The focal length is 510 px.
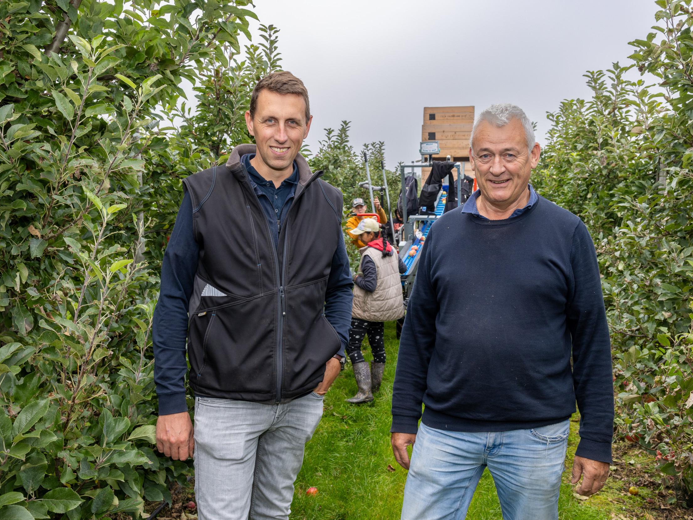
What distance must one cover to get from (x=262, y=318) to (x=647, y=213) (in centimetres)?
280

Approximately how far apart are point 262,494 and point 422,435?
0.73 metres

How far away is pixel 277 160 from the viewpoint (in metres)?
2.03

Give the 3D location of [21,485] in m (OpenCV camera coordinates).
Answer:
(-0.93, 0.64, 1.46)

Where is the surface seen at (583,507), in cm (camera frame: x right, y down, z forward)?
(155, 162, 337)

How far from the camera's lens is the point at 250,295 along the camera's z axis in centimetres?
192

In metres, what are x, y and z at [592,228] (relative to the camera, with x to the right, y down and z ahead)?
(2.78, -0.36, 5.83)

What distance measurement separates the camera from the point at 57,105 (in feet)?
5.91

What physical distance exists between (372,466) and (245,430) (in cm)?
251

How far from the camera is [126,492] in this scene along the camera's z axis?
176cm

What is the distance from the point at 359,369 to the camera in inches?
214

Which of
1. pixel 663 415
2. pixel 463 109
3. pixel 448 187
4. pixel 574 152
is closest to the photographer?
pixel 663 415

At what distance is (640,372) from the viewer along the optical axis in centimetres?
310

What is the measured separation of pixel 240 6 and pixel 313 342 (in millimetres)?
1983

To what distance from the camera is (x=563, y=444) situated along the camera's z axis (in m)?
1.88

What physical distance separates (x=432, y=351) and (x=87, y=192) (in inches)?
56.5

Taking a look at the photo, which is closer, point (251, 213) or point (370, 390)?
point (251, 213)

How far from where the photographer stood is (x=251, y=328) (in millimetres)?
1914

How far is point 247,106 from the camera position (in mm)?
4066

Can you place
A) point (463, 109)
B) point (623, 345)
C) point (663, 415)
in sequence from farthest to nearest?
point (463, 109)
point (623, 345)
point (663, 415)

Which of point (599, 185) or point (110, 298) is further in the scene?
point (599, 185)

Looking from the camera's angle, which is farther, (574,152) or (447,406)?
(574,152)

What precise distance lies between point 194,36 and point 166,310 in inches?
57.1
